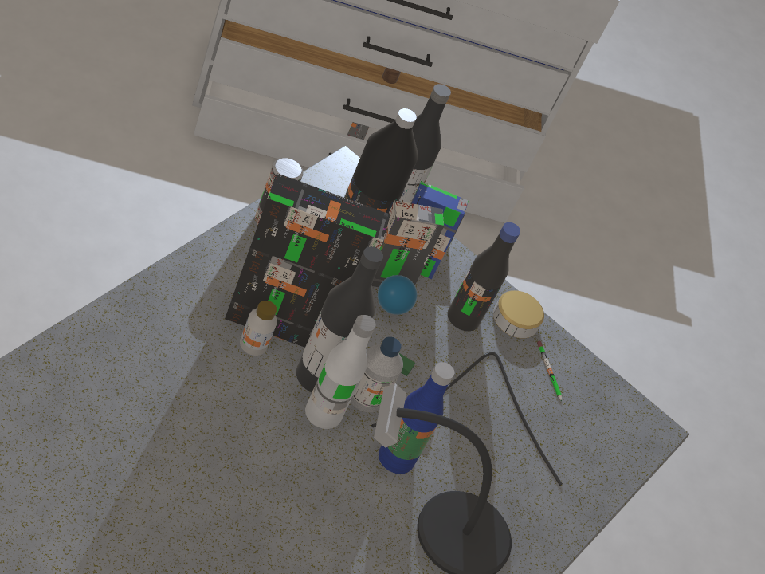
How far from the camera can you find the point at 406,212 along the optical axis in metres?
2.382

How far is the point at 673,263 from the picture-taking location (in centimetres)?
374.5

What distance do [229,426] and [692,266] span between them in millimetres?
1872

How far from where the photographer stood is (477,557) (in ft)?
7.153

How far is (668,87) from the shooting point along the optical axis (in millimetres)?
4235

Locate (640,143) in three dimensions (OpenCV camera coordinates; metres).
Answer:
(0.712, -0.397, 4.026)

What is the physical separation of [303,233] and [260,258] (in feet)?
0.309

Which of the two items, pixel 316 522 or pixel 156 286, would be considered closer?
pixel 316 522

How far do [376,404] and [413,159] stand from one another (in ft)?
1.319

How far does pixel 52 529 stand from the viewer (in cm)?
201.9

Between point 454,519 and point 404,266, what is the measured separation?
0.465m

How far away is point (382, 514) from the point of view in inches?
86.64

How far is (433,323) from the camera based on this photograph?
8.148 feet

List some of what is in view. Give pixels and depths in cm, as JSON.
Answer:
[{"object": "bottle", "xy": [259, 328], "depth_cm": 227.4}]

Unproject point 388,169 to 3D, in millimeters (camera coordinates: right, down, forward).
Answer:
(10, -190, 2356)

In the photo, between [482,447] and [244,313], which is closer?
[482,447]

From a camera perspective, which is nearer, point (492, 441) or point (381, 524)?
point (381, 524)

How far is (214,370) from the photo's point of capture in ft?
7.480
